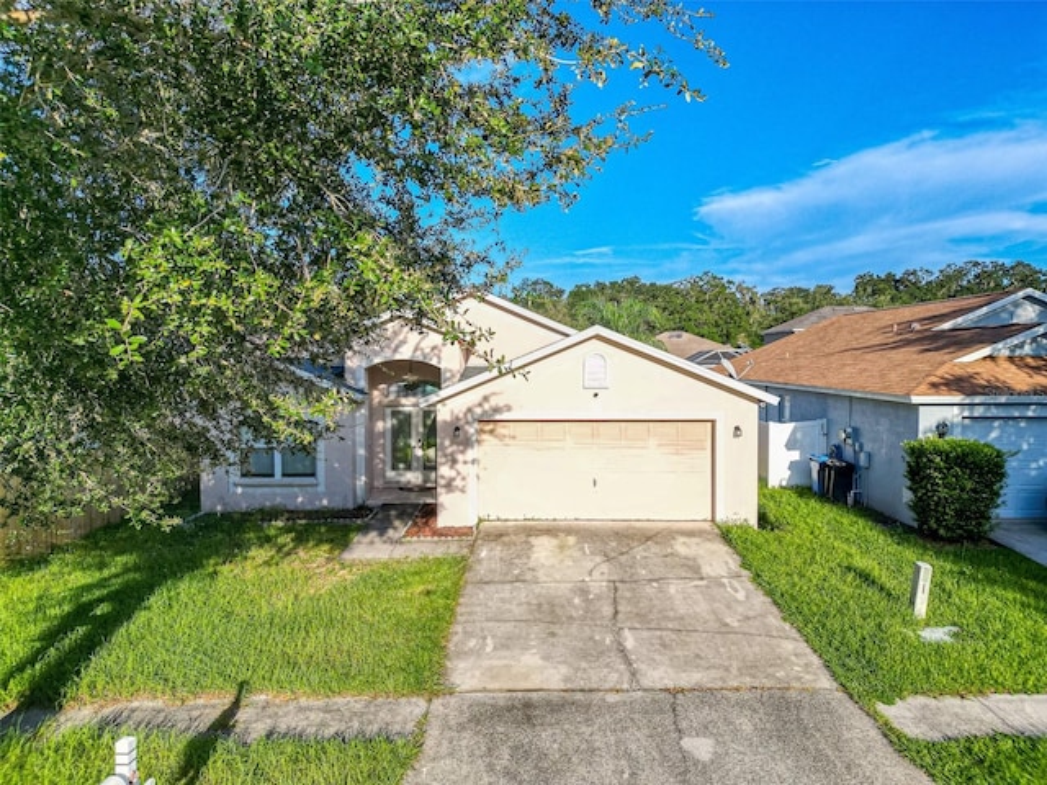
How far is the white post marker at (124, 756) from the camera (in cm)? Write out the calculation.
Edges: (129, 735), (128, 782)
True span across the line of sight ≈ 26.4 cm
Span in pixels = √((129 − 128)² + (782 − 735)²) = 47 px
Focal length ≈ 590 px
Depth = focal length × true span ÷ span in pixels = 590 × 26.4 ÷ 47 = 331.4 cm
